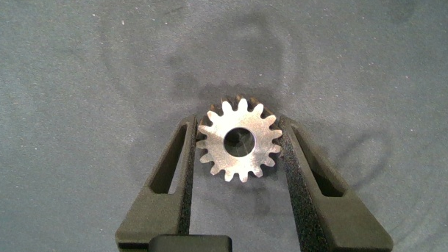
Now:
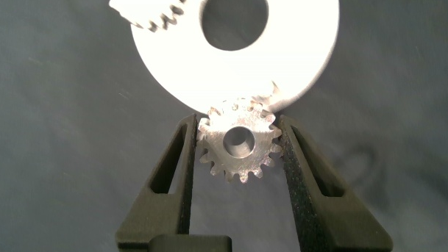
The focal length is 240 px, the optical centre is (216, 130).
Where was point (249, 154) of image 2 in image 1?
moved
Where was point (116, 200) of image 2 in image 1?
[162, 73]
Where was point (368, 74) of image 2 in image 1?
out of view
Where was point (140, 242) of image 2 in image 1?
on the gripper
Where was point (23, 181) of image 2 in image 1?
[15, 8]
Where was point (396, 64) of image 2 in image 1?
out of view
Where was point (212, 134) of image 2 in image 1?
moved
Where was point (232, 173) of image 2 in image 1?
moved
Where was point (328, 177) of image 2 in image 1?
on the gripper
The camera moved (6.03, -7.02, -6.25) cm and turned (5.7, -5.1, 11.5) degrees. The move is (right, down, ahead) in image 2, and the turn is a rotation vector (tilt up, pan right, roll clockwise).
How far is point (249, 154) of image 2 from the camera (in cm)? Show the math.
Same point in image 1: it moved, so can't triangulate
Estimated depth ≈ 11.3 cm
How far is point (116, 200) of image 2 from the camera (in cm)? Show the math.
Same point in image 1: (162, 73)
Lens distortion: small
With the camera's turn undone = (162, 73) rotated by (-5.7, 5.1, -11.5) degrees = (177, 108)
Disparity in y = 108 - 200 = -92 px
Pixels from centre = 108 - 130 = -22 px
Depth = (focal length * move down - pixels from centre * move ahead) / disparity = (240 * (-7.02) - (-22) * (-6.25)) / (-92) = (-1684.8 - 137.5) / (-92) = -1822.3 / (-92) = 19.8 cm
